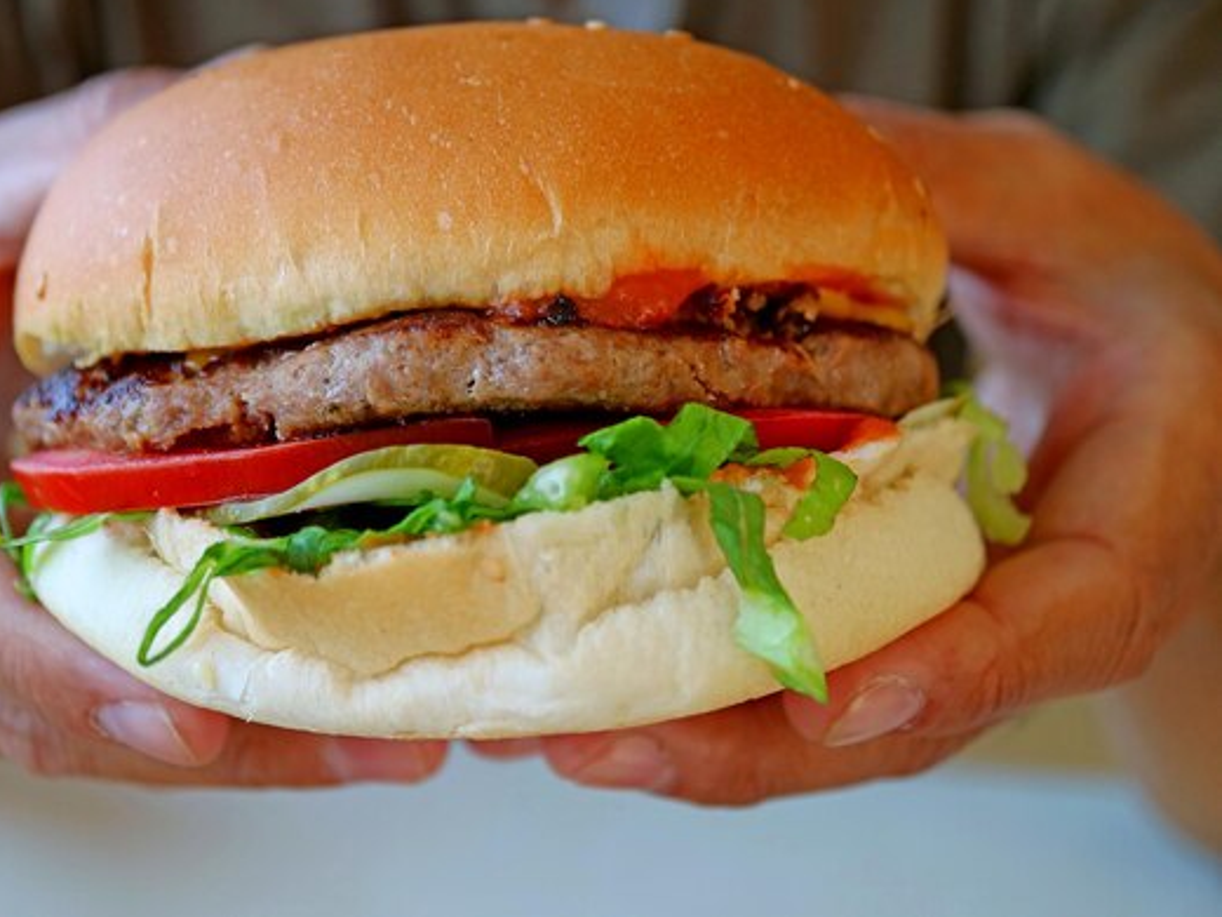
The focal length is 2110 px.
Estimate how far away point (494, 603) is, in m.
0.238
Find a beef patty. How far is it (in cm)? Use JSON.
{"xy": [459, 382], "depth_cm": 24.5}
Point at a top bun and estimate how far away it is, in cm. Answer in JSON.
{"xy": [461, 191], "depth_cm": 24.3}
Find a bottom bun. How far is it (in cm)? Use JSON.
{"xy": [513, 612], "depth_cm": 23.9}
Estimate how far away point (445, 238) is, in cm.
24.1
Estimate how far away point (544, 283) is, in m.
0.243
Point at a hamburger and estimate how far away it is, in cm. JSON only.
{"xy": [489, 384], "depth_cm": 24.5}
